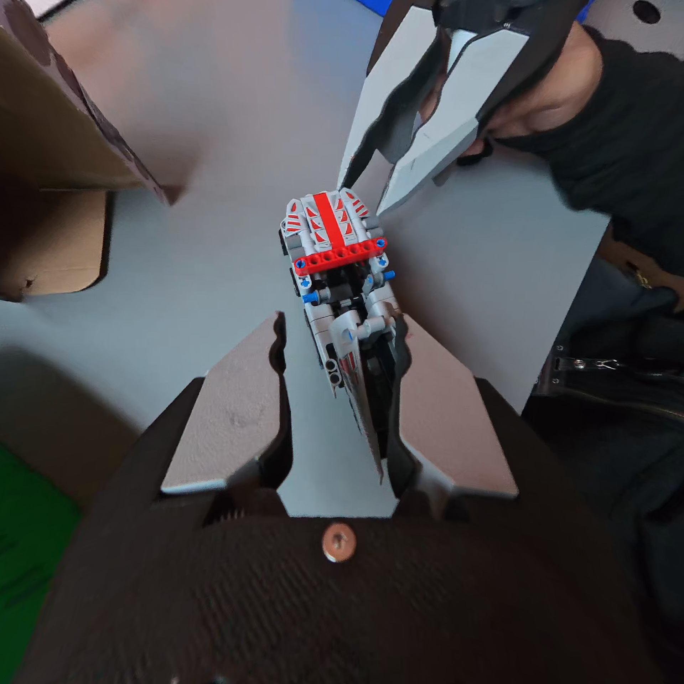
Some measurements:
depth to the grey table at (185, 277): 224 millimetres
the spot at (195, 320) to the grey-and-red brick-built lego model at (335, 259) straight line: 129 millimetres
the spot at (250, 278) distance from lens: 229 millimetres
the grey-and-red brick-built lego model at (335, 259) camera distance: 154 millimetres
farther from viewpoint the spot at (445, 319) vs the spot at (351, 311): the spot at (445, 319)
